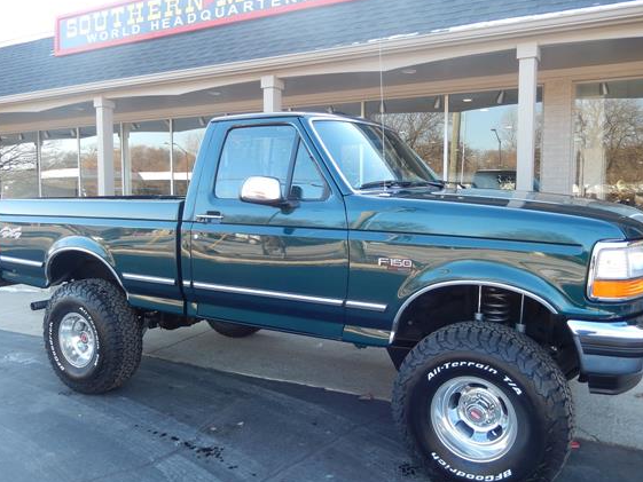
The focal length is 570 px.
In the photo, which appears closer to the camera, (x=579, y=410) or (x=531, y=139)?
(x=579, y=410)

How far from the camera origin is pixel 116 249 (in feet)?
14.6

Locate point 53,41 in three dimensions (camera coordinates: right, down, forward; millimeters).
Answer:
(-5692, -4234, 12173)

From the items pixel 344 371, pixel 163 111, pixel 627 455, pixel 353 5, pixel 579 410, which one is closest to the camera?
pixel 627 455

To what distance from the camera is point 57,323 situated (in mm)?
4688

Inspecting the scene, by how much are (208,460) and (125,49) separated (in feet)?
29.7

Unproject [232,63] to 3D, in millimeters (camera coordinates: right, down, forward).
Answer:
(-1304, -2593, 8356)

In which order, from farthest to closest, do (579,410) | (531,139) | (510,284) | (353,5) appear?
(353,5), (531,139), (579,410), (510,284)

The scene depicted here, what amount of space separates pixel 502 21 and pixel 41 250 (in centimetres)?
536

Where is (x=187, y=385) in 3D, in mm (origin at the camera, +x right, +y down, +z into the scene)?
(-1145, 1233, 4894)

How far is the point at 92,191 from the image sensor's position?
46.0ft

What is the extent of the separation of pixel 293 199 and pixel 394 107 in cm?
659

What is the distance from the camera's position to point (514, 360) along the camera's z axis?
2896mm

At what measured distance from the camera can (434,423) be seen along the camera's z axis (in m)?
3.12

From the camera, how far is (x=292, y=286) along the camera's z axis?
3.62 metres

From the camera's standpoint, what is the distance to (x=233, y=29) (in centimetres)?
938

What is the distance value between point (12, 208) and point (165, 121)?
794cm

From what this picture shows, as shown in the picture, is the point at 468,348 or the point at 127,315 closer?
the point at 468,348

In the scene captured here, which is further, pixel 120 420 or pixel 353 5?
pixel 353 5

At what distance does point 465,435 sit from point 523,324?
719 millimetres

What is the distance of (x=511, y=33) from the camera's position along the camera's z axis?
6.37 metres

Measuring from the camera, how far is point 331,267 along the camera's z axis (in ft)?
11.3

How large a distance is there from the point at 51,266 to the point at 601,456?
4411 millimetres
